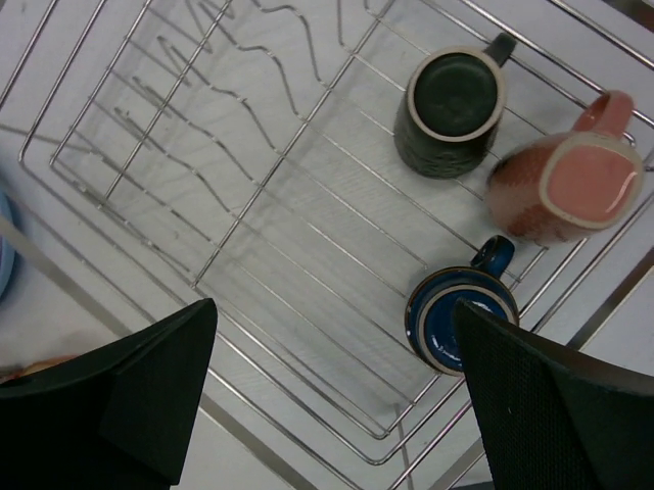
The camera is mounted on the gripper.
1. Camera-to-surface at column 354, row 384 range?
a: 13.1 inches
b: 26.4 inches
a
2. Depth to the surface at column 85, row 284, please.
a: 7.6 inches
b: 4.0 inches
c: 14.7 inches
c
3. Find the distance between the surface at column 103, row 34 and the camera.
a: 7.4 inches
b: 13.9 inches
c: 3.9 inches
b
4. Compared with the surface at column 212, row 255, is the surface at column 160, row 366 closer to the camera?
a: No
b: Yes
b
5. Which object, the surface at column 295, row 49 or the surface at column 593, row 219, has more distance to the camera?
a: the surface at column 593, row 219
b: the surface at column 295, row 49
b
